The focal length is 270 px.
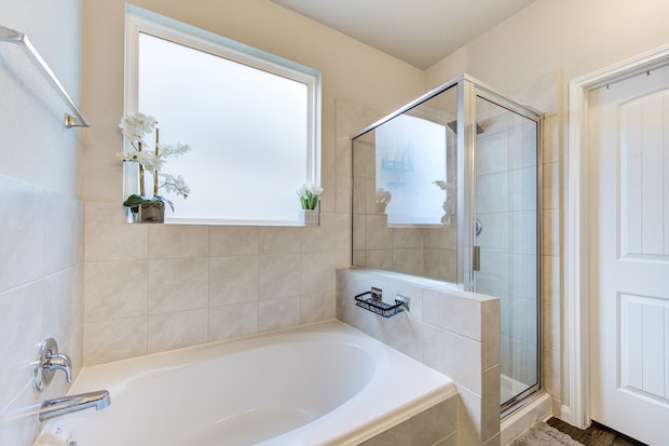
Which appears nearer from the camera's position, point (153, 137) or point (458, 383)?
point (458, 383)

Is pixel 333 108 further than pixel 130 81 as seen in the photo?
Yes

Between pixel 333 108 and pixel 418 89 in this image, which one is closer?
pixel 333 108

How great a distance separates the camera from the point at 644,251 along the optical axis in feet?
4.38

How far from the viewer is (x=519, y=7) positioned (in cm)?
175

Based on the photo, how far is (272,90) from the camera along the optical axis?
1.86 meters

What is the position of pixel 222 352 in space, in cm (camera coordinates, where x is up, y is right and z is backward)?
(-68, -59, -145)

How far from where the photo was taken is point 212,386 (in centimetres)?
137

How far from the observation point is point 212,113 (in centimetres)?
166

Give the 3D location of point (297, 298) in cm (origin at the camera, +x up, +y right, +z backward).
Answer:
(-49, -24, -178)

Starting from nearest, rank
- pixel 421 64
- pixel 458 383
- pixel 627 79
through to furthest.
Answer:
pixel 458 383
pixel 627 79
pixel 421 64

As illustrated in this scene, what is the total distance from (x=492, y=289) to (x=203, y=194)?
170 centimetres

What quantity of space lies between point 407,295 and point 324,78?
5.14 feet

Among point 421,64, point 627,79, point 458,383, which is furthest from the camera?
point 421,64

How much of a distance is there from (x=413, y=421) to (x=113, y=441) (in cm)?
114

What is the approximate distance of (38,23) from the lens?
0.88m

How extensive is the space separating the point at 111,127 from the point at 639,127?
2.60 m

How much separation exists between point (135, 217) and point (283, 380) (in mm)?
1142

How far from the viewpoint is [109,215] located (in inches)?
51.6

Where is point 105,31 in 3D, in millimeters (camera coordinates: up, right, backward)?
(920, -1104, -1331)

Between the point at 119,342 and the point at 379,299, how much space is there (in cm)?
132

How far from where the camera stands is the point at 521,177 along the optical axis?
1.64 metres

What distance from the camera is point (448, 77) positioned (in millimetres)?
2264
